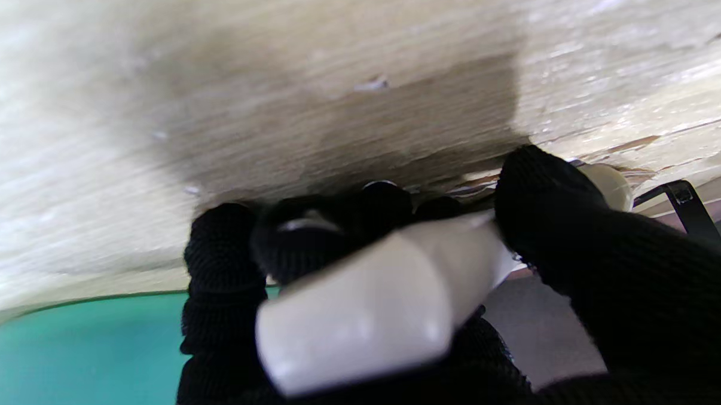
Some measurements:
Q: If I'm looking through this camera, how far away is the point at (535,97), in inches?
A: 2.4
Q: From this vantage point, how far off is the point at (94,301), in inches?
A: 5.4
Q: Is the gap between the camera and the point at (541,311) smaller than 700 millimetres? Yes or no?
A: yes
